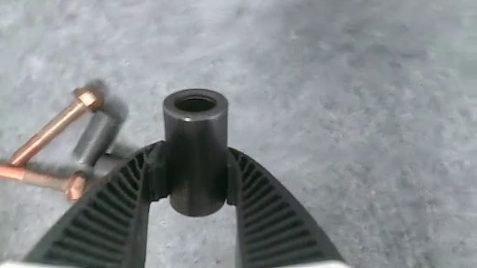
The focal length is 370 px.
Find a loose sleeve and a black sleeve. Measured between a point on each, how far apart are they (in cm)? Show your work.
Loose sleeve: at (94, 136), depth ≈ 23.7 cm
Black sleeve: at (196, 124), depth ≈ 10.7 cm
Offset in the image plane ≈ 7.4 cm
Depth offset = 23.7 − 10.7 = 13.0 cm
Total distance = √(offset in the image plane² + depth offset²) = √(7.4² + 13.0²) = 15.0 cm
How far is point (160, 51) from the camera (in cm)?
25.1
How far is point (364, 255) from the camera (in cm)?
22.5
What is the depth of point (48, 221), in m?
0.26
